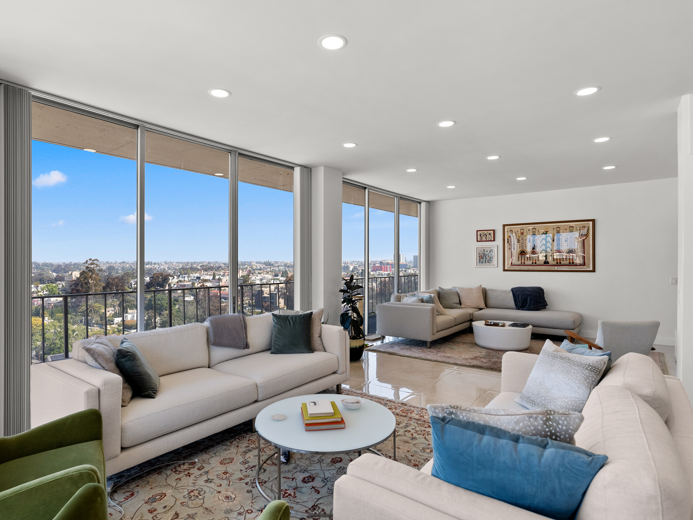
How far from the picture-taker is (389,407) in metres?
3.57

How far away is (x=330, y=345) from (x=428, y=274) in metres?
4.89

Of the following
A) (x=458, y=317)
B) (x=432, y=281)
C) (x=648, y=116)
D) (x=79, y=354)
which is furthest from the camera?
(x=432, y=281)

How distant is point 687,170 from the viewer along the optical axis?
3.24m

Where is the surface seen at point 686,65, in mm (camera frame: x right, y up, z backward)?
(2151, 1234, -2653)

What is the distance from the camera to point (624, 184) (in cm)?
659

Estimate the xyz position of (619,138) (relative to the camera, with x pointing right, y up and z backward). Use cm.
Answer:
(277, 124, -422)

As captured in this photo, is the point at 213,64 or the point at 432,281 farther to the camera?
the point at 432,281

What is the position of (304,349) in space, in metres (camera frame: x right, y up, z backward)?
(-0.41, -0.84, -3.78)

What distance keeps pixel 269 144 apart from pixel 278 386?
253 cm

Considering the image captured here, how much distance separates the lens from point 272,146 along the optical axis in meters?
4.34

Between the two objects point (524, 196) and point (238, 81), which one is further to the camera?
point (524, 196)

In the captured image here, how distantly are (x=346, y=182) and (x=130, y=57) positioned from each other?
402 cm

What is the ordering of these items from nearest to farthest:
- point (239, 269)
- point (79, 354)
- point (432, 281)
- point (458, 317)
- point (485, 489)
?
point (485, 489) < point (79, 354) < point (239, 269) < point (458, 317) < point (432, 281)

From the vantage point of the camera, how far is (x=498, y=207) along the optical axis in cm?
776

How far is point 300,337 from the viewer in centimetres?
380

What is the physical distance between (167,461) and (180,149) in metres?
2.83

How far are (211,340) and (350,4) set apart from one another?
277cm

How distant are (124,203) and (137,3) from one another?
2000mm

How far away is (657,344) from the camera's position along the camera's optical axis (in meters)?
6.30

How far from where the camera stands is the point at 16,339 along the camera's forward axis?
104 inches

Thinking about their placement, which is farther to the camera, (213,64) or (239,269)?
(239,269)

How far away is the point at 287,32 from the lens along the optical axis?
214 cm
